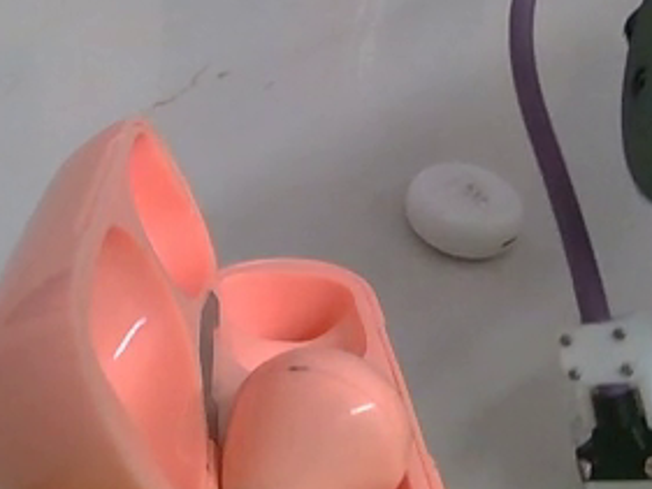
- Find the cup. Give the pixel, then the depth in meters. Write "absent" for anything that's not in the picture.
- absent
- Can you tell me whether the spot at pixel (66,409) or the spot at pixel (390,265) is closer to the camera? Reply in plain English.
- From the camera's viewpoint, the closer of the spot at pixel (66,409) and the spot at pixel (390,265) is the spot at pixel (66,409).
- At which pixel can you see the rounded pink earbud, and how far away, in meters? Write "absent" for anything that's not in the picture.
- (307,457), 0.07 m
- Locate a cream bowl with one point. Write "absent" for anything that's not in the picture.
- absent
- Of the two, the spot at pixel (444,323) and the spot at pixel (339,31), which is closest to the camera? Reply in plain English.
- In the comparison between the spot at pixel (444,323) and the spot at pixel (339,31), the closer to the camera is the spot at pixel (444,323).
